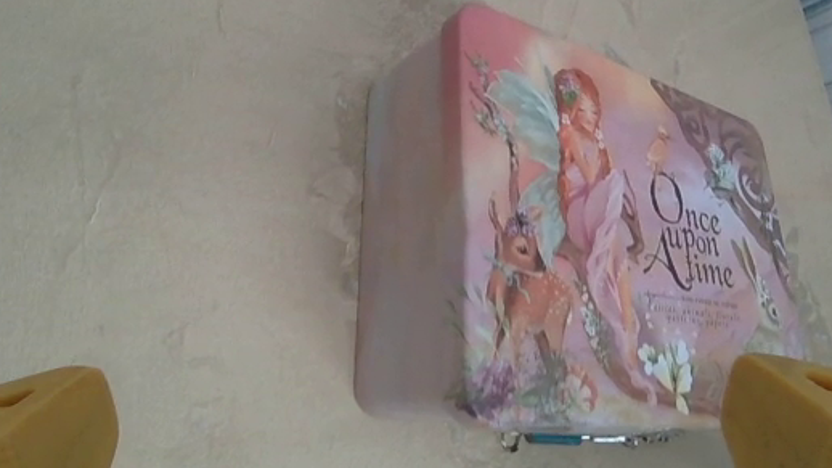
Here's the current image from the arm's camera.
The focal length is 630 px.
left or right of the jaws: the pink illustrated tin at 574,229 right
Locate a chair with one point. chair not found
